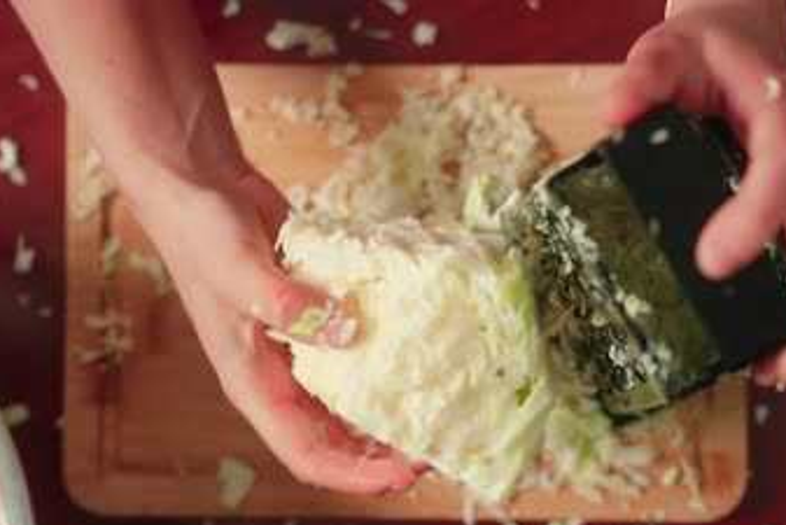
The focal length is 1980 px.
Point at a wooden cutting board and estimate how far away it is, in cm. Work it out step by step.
Location: (185, 402)
Edge pixels: (68, 346), (740, 383)
Span in pixels = sqrt((740 - 68)^2 + (383 - 346)^2) = 673 px
Actual span ≈ 37.5 cm
Distance = focal length * actual span / span in pixels = 1980 * 37.5 / 673 = 110.3 cm
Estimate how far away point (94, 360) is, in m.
1.098
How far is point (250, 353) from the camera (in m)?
0.994
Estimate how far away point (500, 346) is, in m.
0.900
